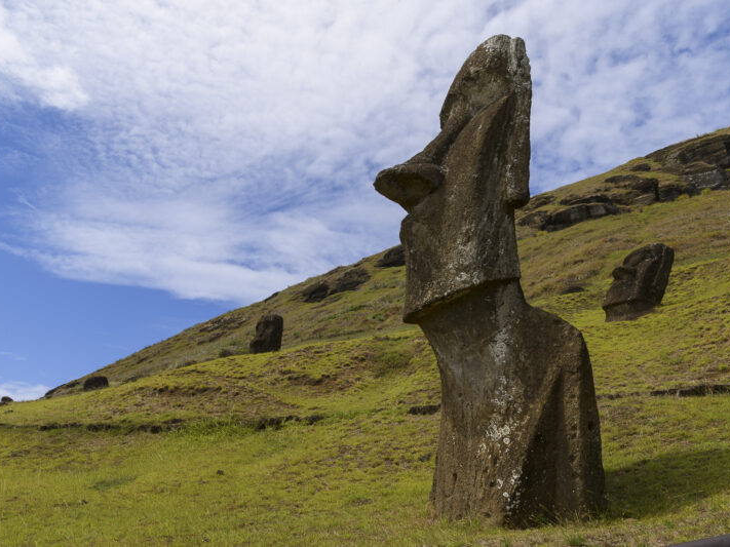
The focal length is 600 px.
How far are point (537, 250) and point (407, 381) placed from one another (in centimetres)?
4478

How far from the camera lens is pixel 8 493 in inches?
612

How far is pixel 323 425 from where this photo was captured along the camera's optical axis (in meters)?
21.4

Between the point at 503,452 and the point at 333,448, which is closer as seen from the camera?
the point at 503,452

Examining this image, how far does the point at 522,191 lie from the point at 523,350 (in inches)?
91.7

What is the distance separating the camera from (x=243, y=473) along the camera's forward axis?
54.6 feet

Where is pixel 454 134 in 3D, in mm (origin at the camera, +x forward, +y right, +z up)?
(9988, 1477, 2297)

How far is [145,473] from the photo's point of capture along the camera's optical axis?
57.8ft

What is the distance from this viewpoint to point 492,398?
8.54 metres

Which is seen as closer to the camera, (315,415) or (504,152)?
(504,152)

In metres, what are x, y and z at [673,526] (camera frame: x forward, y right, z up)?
(6.57, 3.32, -2.74)

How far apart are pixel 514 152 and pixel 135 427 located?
1944 centimetres

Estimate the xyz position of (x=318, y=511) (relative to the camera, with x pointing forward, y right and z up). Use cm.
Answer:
(1169, -90, -465)

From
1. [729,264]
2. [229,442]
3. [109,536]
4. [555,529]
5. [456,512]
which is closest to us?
[555,529]

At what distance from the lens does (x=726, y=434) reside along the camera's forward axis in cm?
1150

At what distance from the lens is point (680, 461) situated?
10.3m

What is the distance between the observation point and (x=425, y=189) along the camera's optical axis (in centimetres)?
966

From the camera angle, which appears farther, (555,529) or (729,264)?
(729,264)

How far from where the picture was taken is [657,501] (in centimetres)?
830

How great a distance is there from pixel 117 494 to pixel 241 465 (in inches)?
150

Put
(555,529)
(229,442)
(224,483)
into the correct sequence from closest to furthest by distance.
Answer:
(555,529) → (224,483) → (229,442)

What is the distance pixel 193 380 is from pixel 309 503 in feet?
57.9

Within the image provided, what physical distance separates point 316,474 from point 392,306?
46215mm
